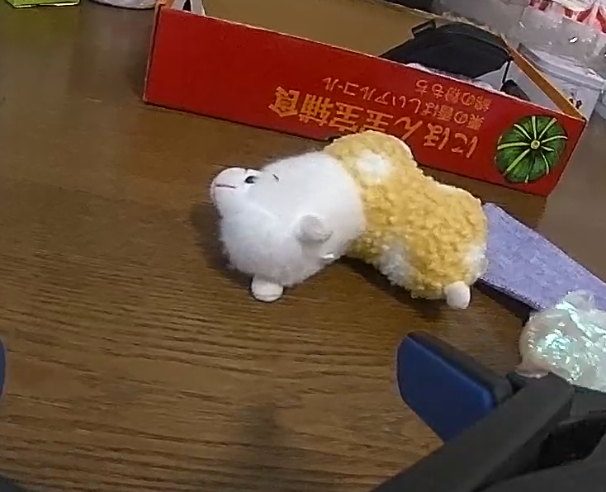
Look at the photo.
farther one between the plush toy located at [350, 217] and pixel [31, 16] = pixel [31, 16]
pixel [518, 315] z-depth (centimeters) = 32.5
